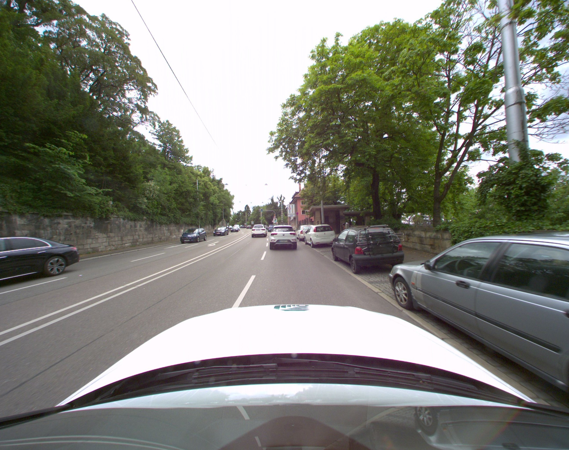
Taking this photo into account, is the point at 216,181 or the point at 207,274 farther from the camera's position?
the point at 216,181

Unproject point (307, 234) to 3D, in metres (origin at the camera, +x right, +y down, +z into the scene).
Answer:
(1.38, 0.77, 15.87)

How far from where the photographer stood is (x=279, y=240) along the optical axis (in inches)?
501

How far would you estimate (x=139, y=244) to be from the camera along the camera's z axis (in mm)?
18200

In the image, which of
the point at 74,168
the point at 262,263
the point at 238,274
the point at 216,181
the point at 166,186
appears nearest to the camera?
the point at 238,274

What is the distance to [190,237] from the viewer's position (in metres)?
21.4

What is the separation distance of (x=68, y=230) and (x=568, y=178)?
45.8 m

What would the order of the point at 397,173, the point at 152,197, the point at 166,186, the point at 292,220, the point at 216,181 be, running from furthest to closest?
the point at 216,181 → the point at 292,220 → the point at 166,186 → the point at 152,197 → the point at 397,173

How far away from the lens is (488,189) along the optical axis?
5.97 metres

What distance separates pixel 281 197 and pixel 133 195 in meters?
61.3

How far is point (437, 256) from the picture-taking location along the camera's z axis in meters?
3.11

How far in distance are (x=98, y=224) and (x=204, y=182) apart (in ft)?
115

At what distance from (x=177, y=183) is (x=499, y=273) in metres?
28.9

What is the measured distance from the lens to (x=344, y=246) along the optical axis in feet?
25.0

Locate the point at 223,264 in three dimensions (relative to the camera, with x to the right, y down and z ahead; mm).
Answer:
(-2658, 1638, 8663)

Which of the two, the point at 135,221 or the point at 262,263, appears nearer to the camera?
the point at 262,263

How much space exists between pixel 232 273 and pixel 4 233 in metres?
10.6

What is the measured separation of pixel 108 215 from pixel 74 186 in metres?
2.80

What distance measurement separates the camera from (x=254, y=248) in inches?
581

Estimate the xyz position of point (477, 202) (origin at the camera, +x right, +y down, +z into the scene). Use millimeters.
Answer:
(5546, -614, 6247)

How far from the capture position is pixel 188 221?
1144 inches

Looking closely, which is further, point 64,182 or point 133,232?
point 133,232

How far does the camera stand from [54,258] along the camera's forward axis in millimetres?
7441
